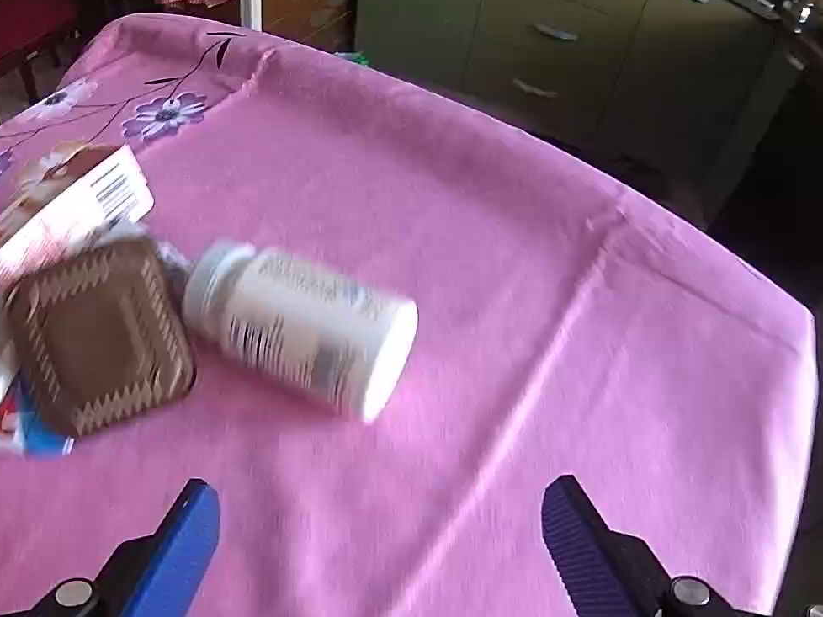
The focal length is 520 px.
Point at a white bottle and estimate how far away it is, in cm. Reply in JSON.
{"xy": [302, 327], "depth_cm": 17.2}
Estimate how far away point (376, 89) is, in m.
0.301
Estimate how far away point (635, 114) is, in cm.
134.0
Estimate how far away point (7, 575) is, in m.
0.151
